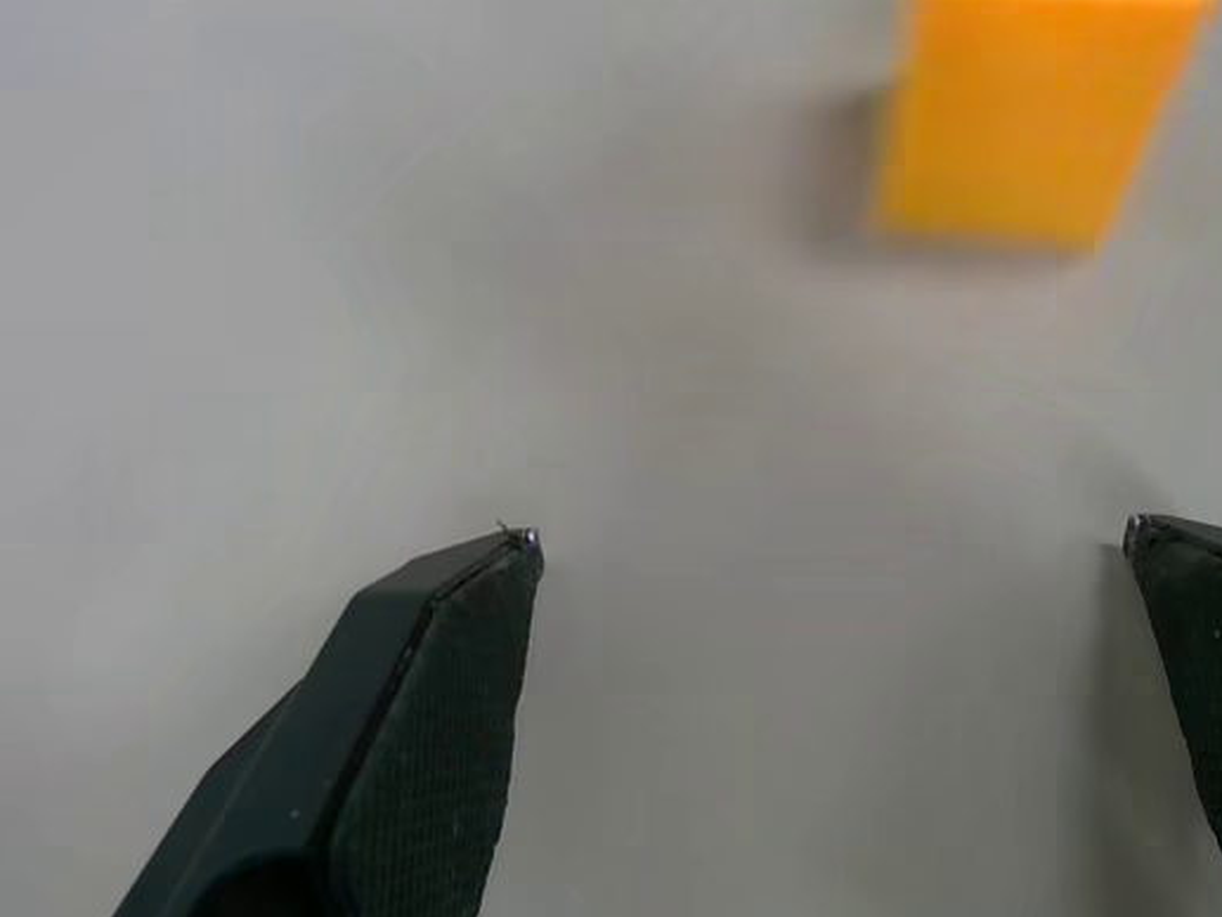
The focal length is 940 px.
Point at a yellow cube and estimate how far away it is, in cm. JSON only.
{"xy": [1050, 43], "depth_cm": 9.5}
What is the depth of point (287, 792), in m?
0.06
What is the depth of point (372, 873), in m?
0.06
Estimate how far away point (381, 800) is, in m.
0.06
